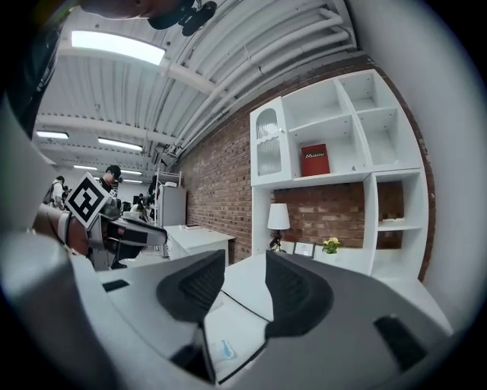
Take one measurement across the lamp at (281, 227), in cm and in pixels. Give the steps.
Actual size ≈ 14.5 cm
Edges: (268, 227), (289, 227)
Size in pixels = 289 − 268 = 21 px
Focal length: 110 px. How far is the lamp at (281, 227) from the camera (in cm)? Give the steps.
Distance from the camera = focal length × actual size / size in pixels = 110 × 14.5 / 21 = 76.0 cm
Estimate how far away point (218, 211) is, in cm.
162.4
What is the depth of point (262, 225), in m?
0.868
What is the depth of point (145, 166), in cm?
416.4
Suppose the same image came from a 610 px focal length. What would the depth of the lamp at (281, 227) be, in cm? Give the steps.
Distance from the camera = focal length × actual size / size in pixels = 610 × 14.5 / 21 = 421.2 cm
